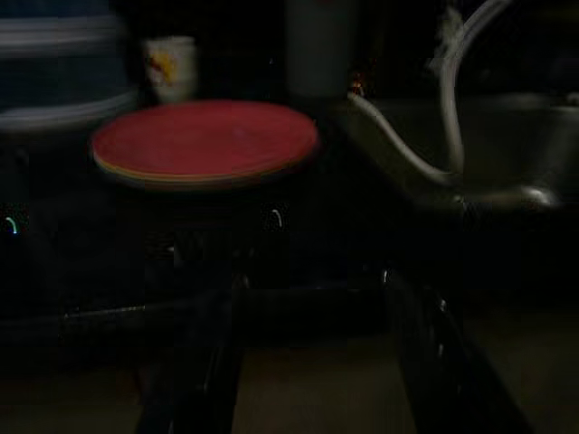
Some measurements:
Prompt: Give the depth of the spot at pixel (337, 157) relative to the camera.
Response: About 15.4 in.

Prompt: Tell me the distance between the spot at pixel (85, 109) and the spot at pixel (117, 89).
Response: About 2.5 in.

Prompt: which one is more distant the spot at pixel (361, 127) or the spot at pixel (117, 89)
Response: The spot at pixel (361, 127).

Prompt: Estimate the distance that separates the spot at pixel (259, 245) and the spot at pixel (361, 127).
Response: About 17.4 in.

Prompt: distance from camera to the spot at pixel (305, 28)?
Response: About 21.2 in.

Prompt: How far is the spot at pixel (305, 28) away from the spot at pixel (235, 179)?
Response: About 13.8 in.

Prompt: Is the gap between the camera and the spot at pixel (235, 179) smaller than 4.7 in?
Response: Nope.

